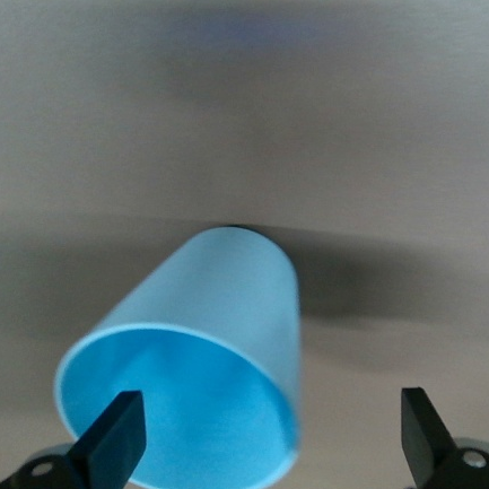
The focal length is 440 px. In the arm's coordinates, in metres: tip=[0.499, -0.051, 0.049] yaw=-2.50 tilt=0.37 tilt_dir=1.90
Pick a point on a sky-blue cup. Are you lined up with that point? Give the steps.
Sky-blue cup: pixel (228, 413)
Going straight down, the gripper lands at: (274, 394)
Offset right in the picture ≈ -0.020 m
Offset up in the picture ≈ -0.015 m
Picture right, in the arm's axes = (cos(yaw), sin(yaw)) = (cos(-2.50), sin(-2.50)) = (-0.801, -0.598)
Picture up, in the arm's axes = (-sin(yaw), cos(yaw)) = (0.598, -0.801)
Move = offset right * picture right + offset up * picture up = -0.020 * (-0.801, -0.598) + (-0.015) * (0.598, -0.801) = (0.007, 0.024) m
New position = tip + move = (0.499, -0.051) + (0.007, 0.024) = (0.506, -0.027) m
Distance to move = sqrt(0.007^2 + 0.024^2) = 0.025 m
Lined up (within 0.02 m)? 0.025 >= 0.02, so no
